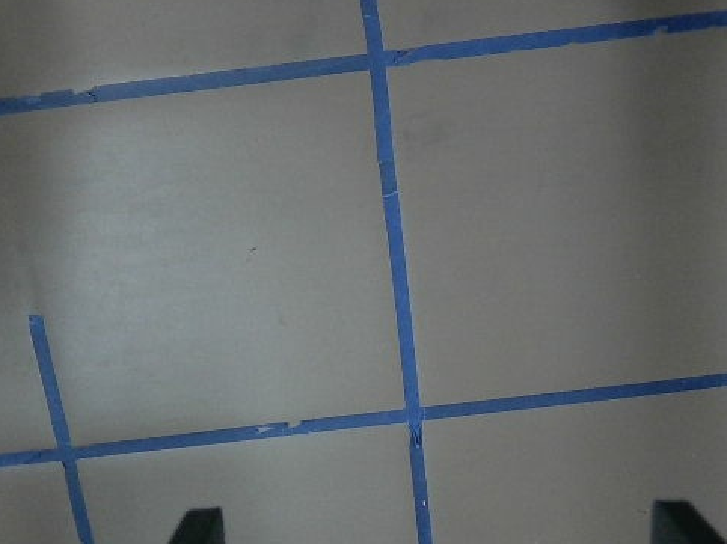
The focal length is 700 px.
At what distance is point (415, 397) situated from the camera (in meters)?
0.487

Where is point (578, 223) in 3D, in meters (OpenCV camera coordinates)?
(0.141, -0.032, 0.457)

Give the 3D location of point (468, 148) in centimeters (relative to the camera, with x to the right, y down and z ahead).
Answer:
(6.7, -7.9, 44.7)

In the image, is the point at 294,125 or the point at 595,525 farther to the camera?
the point at 595,525

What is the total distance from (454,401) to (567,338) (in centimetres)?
8.9

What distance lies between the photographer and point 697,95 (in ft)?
1.434

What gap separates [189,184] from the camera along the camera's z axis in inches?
17.90

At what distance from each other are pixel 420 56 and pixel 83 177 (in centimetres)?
22.8

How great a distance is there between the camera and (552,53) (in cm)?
43.2

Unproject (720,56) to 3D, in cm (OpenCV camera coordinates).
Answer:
(22.3, -13.5, 43.1)

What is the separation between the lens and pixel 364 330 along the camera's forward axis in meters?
0.476

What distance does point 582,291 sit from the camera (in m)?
0.468

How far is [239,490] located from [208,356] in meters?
0.103

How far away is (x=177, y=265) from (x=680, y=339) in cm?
34.4

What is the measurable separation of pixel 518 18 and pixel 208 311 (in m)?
0.274

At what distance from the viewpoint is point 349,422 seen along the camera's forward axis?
0.492m

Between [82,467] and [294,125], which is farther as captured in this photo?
[82,467]

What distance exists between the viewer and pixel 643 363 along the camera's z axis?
0.480 m

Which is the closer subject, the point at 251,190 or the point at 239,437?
the point at 251,190

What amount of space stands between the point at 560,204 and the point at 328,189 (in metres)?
0.152

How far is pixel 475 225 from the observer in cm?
45.8
